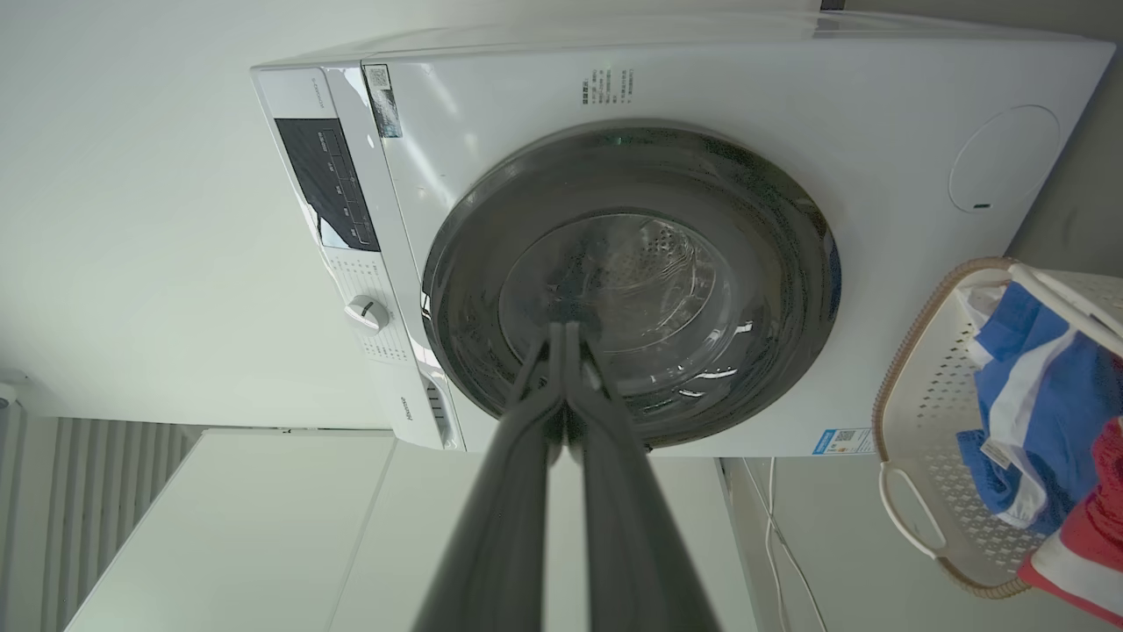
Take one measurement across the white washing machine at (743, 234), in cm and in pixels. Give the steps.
True size ≈ 81.6 cm
Edges: (312, 234), (1012, 234)
Apparent size = 1012 − 312 = 700 px
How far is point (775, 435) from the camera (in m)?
0.689
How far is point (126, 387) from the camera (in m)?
1.623
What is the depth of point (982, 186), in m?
0.435
